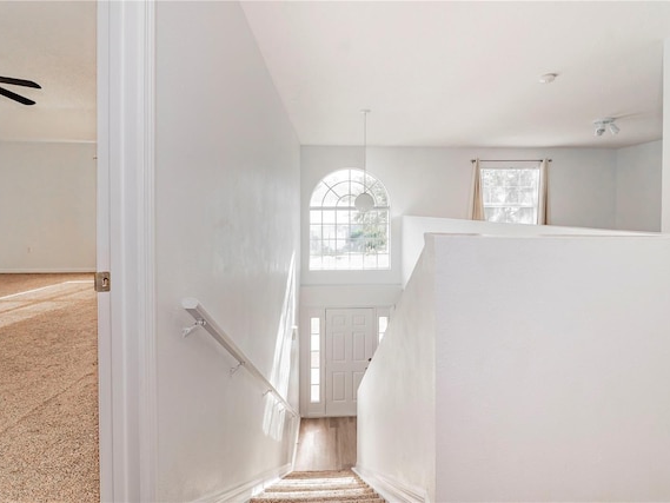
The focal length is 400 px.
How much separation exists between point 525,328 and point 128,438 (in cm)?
136

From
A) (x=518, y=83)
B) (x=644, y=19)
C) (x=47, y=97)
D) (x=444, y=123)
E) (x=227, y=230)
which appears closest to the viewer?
(x=227, y=230)

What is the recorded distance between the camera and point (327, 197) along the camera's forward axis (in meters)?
7.11

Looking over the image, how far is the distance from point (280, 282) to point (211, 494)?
2532 millimetres

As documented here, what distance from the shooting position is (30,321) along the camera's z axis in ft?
12.1

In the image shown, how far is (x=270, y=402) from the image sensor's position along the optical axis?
332 centimetres

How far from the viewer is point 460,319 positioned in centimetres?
133

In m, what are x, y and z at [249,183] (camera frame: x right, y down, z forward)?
(-0.56, -0.44, 2.60)

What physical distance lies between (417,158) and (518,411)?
6225 mm

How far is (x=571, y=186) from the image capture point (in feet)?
23.5

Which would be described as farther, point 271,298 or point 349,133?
point 349,133

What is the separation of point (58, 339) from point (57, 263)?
5.29 metres

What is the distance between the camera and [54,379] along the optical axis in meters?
2.40

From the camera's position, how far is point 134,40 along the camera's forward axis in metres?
1.25

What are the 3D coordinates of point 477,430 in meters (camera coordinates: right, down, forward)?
(0.50, 0.63, 1.37)

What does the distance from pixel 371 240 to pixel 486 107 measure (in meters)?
3.19

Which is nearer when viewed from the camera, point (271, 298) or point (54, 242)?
point (271, 298)

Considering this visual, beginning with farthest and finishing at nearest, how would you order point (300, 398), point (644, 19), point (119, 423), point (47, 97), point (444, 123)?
1. point (300, 398)
2. point (444, 123)
3. point (47, 97)
4. point (644, 19)
5. point (119, 423)

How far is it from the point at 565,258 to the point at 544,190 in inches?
255

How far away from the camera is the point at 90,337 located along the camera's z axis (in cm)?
322

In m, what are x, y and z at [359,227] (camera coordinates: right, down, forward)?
(0.46, -0.43, 7.18)

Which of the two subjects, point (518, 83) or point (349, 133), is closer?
point (518, 83)

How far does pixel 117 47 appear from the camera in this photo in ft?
4.07
